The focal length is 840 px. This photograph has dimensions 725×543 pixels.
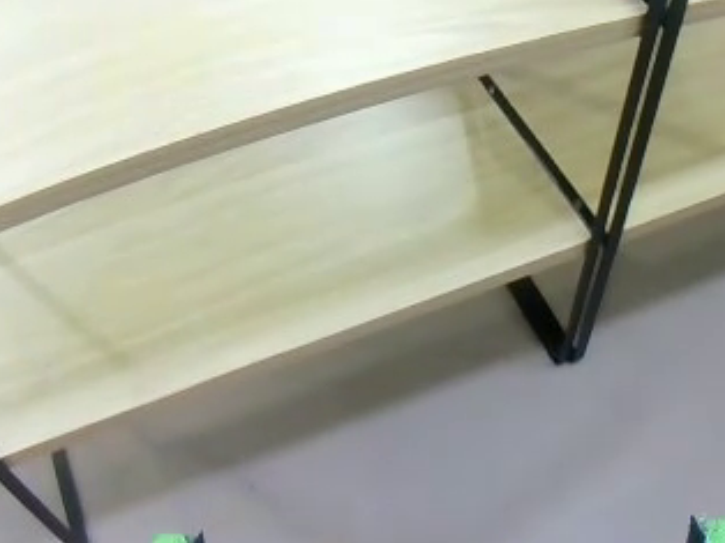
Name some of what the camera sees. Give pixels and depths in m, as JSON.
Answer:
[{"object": "shelves", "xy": [386, 15], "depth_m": 0.387}]

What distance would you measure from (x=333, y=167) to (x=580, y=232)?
0.174m

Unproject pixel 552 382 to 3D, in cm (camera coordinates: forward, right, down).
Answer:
(64.8, 15.1, 8.7)

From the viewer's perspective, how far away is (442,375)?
657mm

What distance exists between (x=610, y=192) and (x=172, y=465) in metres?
0.381

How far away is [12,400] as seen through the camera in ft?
1.588

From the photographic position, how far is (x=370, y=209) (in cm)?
55.4

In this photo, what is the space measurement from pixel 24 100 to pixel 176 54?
0.076 m

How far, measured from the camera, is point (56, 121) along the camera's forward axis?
36.1 cm

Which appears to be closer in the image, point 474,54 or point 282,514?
point 474,54

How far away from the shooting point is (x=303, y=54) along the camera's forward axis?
1.226 ft

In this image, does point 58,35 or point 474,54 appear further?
point 58,35

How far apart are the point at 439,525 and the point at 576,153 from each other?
284 mm

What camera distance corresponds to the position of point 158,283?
528mm

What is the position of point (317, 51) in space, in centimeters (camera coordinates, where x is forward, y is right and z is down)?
(37.4, -2.1, -10.0)

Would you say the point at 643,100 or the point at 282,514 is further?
the point at 282,514

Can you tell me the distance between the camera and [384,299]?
51.1 centimetres

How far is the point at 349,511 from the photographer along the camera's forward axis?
1.960 ft
